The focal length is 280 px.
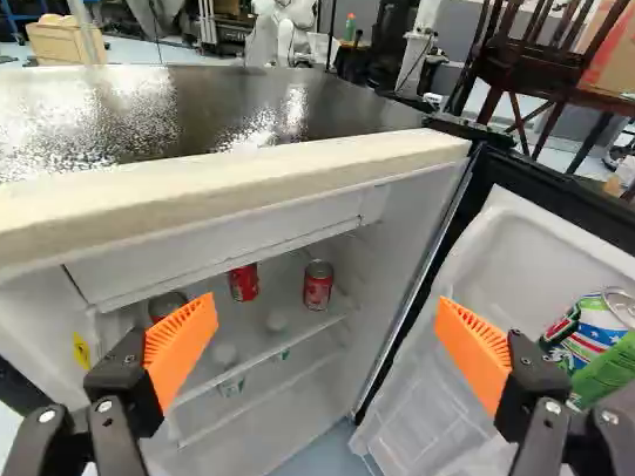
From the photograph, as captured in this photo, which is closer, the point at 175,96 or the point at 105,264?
the point at 105,264

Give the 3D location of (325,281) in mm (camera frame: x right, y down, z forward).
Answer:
(17, 85, 534)

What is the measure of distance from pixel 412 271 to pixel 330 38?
208.2 cm

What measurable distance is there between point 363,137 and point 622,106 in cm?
228.1

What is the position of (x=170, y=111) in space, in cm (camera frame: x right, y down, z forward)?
(-13.9, -12.0, 27.2)

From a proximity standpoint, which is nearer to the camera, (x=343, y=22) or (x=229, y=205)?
(x=229, y=205)

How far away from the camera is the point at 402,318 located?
516 millimetres

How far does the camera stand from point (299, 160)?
0.217 meters

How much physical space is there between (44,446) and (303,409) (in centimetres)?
80.4

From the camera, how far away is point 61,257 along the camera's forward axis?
15.2 cm

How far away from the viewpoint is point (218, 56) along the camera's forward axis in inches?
199.43

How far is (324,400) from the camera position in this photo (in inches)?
31.67

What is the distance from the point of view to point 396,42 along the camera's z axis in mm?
2098

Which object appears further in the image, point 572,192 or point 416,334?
point 416,334

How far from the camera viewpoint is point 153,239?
6.85 inches

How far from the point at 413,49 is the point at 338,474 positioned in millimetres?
1969

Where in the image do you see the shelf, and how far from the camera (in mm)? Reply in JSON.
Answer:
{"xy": [249, 341], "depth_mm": 530}

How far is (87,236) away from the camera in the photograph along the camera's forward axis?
0.152 meters

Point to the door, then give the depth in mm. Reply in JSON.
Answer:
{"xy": [553, 229], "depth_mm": 255}
